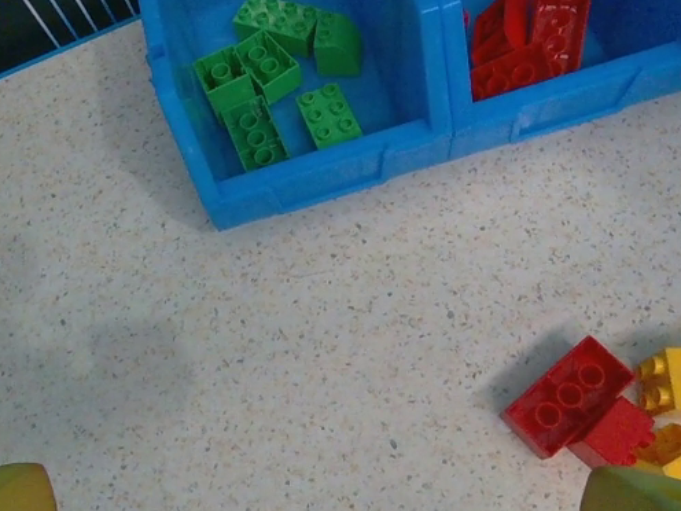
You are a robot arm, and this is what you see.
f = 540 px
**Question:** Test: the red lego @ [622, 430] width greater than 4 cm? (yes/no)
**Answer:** No

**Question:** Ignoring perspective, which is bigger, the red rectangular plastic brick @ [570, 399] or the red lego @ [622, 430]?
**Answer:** The red rectangular plastic brick

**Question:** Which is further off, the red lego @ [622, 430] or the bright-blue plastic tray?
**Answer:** The bright-blue plastic tray

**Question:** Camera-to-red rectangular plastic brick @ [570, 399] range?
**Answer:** Around 28.2 cm

